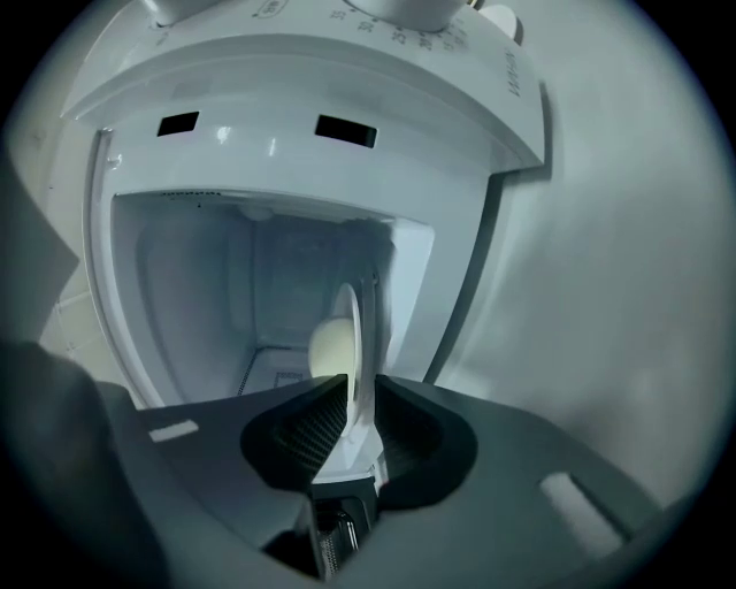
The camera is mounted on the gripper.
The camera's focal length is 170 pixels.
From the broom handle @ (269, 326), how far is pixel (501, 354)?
No broom handle in this image.
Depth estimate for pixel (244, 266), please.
11.0 in.
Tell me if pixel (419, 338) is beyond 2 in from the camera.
Yes.
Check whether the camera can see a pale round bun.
Yes.
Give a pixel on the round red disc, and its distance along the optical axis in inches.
Round red disc not found.
